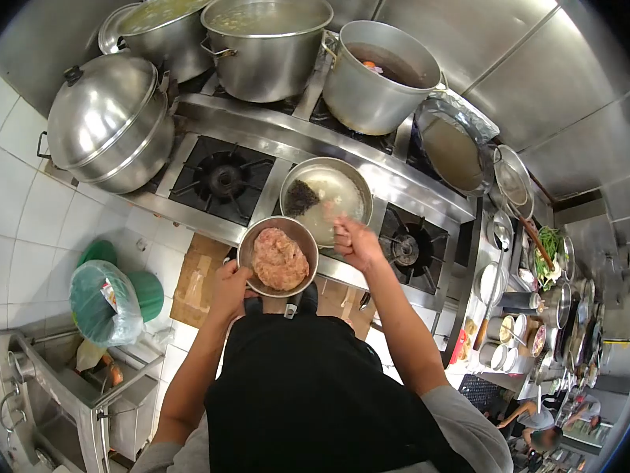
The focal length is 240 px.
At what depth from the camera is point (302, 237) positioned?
0.57 metres

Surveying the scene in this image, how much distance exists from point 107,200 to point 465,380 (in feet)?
8.98

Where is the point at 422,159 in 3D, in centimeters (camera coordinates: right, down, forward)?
(38.9, -27.8, 77.8)

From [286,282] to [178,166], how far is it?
574 mm

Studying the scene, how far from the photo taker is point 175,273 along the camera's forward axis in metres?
1.20

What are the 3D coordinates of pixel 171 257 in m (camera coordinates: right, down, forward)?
(-0.827, 0.113, 1.210)

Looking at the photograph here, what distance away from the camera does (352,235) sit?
0.48 metres

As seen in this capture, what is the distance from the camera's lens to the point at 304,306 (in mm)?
1242

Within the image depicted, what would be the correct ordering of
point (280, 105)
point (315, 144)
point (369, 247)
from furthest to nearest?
1. point (315, 144)
2. point (280, 105)
3. point (369, 247)

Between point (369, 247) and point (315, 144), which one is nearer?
point (369, 247)

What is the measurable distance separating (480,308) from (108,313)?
1.65m

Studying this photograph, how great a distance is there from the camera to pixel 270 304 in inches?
48.04

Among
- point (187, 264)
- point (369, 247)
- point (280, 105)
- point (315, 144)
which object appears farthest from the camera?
point (187, 264)

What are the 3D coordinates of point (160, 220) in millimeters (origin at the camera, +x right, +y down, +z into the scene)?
(-858, -98, 1150)

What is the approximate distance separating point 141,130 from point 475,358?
1.32 meters

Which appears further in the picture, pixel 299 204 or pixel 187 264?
pixel 187 264

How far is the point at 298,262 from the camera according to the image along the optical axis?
51.6 centimetres

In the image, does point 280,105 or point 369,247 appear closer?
point 369,247

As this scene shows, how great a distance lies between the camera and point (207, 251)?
130.0 centimetres

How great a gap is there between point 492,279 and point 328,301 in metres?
0.91

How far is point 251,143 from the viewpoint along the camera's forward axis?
759 mm

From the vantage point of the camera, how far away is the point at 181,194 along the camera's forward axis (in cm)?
68.1

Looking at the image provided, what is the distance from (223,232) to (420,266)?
69.3 cm
